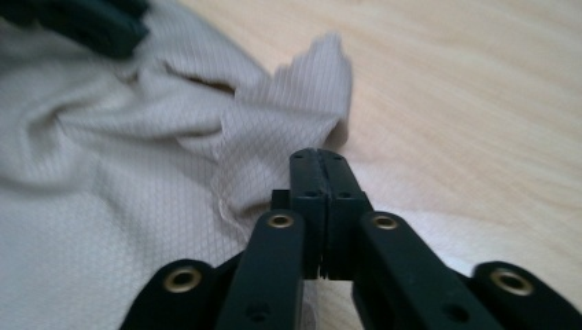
Tell me how far into the scene the spot at pixel <18, 94> sits, measured from the camera. Give it in millimetres. Roughly is fine.

145

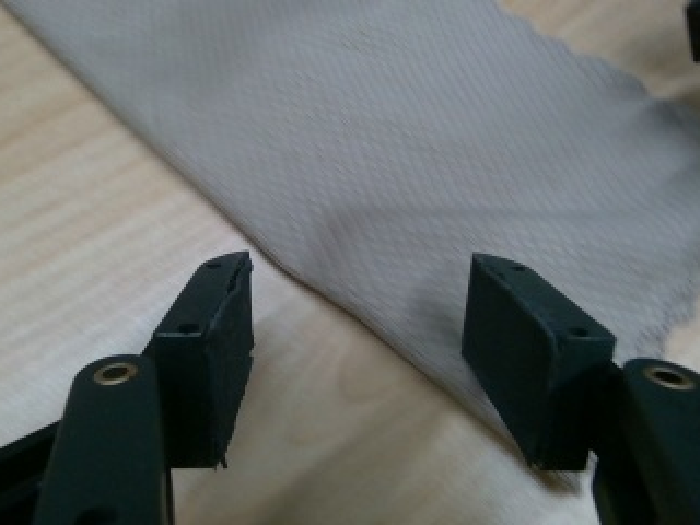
Tell me how far into the scene the spot at pixel <685, 184> sits, measured from the camera. Give it in millimetres. Roughly is fine.

145

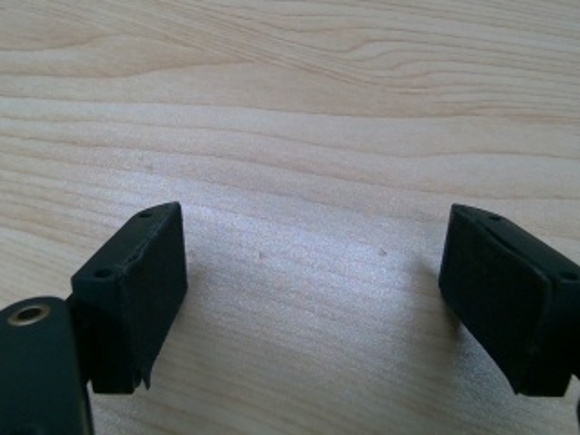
Tell me how far into the scene the spot at pixel <296, 180> sits, measured from the camera. Give it in millimetres. Roughly is fine.

120

